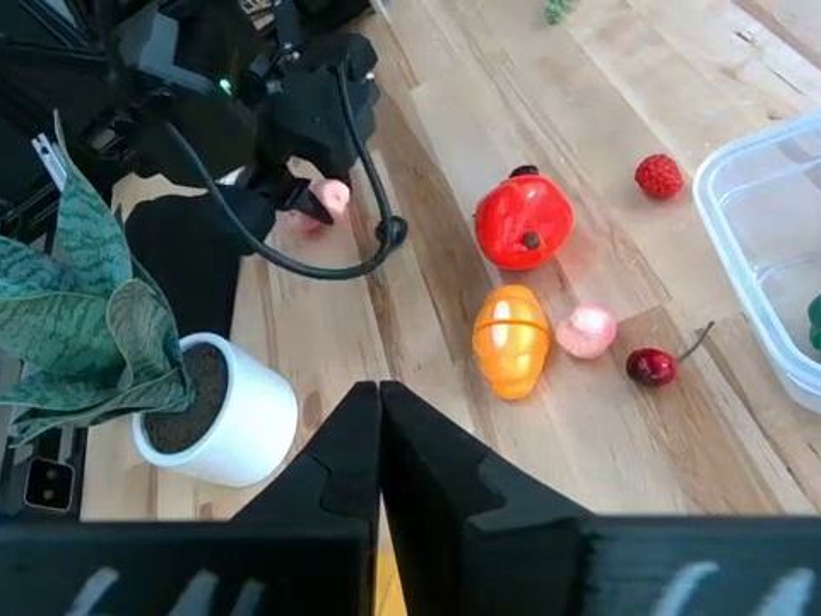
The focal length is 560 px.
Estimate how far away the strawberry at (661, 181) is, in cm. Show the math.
Real size ≈ 2.9 cm
Endpoints: (646, 157), (672, 197)
Size in pixels = √((672 - 646)² + (197 - 157)²) = 48 px
Depth = focal length · real size / size in pixels = 560 · 2.9 / 48 = 33.8 cm
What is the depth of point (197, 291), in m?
0.533
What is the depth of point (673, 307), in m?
0.315
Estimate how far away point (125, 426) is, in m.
0.514
